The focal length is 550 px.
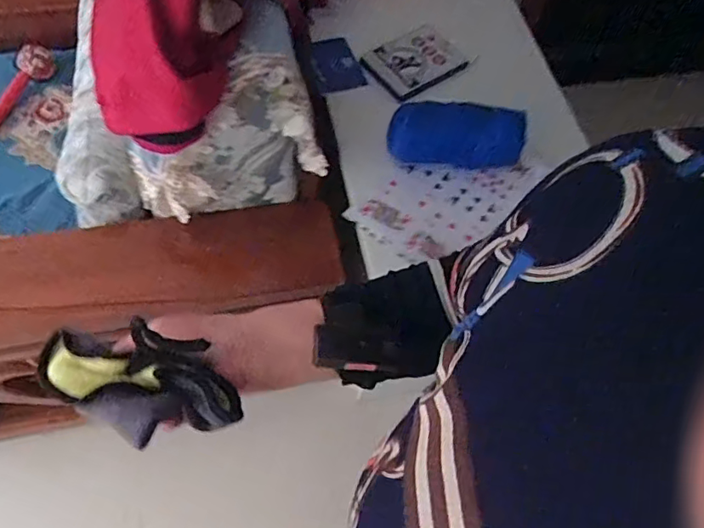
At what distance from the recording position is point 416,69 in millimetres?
1089

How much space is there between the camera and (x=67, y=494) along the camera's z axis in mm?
1747

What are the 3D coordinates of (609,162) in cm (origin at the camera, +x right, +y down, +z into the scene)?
(11.6, -4.6, 25.1)

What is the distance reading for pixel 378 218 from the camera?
36.42 inches

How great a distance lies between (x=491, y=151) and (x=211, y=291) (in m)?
0.55

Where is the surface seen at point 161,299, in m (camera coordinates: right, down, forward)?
(-0.323, 0.060, 0.936)

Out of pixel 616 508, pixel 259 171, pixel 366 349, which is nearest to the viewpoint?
pixel 616 508

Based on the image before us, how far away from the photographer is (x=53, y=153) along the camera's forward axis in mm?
1225

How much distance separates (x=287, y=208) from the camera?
1025 mm

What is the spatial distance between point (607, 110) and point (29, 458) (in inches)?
71.00

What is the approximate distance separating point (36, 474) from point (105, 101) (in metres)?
1.39

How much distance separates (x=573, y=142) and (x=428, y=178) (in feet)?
0.89

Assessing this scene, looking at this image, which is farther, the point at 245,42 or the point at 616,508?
the point at 245,42

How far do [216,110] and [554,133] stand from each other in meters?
0.58

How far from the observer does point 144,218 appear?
40.10 inches

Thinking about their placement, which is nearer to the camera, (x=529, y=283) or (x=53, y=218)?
(x=529, y=283)

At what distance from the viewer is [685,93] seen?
102.0 cm

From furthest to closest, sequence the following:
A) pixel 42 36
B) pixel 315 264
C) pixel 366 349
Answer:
1. pixel 42 36
2. pixel 315 264
3. pixel 366 349

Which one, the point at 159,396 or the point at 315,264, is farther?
the point at 315,264

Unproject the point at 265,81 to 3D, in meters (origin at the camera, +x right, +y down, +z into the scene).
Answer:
(-0.114, -0.242, 0.735)

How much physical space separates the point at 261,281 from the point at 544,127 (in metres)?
0.57

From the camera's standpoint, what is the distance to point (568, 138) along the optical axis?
38.57 inches

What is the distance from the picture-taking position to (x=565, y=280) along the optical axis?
24.5cm
